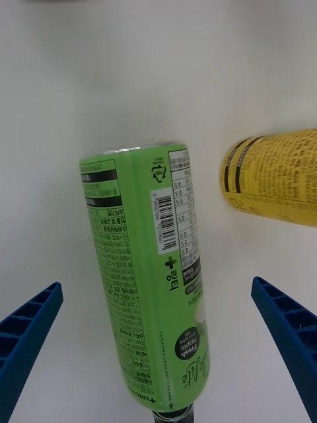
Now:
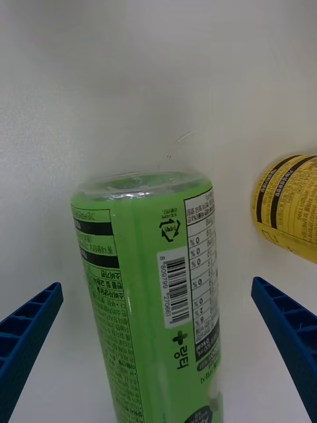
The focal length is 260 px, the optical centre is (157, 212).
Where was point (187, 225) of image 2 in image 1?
[171, 171]
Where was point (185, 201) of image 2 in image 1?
[169, 153]
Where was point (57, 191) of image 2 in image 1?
[62, 165]
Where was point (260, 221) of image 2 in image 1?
[228, 191]
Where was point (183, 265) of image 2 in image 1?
[170, 202]
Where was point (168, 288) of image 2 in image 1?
[160, 220]
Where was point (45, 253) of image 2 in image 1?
[53, 218]
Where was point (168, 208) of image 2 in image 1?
[157, 157]
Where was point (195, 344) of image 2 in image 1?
[182, 270]
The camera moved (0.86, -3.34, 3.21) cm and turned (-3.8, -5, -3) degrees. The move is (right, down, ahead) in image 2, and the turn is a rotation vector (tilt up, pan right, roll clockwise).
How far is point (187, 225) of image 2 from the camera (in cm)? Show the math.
Match in image 1: (171, 171)
Lens distortion: small
Without the rotation = (171, 171) rotated by (3.8, 5, 3) degrees = (197, 154)
Parallax in y = 154 − 225 = -71 px
Pixels from centre = 154 − 212 = -58 px
Depth = (focal length × move down − pixels from centre × move ahead) / parallax = (260 × (-3.34) − (-58) × 3.21) / (-71) = (-868.4 − (-186.18)) / (-71) = -682.22 / (-71) = 9.6 cm
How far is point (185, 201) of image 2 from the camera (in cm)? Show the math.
Match in image 1: (169, 153)
Lens distortion: small
Without the rotation = (169, 153) rotated by (3.8, 5, 3) degrees = (196, 135)
Parallax in y = 135 − 201 = -66 px
Pixels from centre = 135 − 212 = -77 px
Depth = (focal length × move down − pixels from centre × move ahead) / parallax = (260 × (-3.34) − (-77) × 3.21) / (-66) = (-868.4 − (-247.17)) / (-66) = -621.23 / (-66) = 9.4 cm
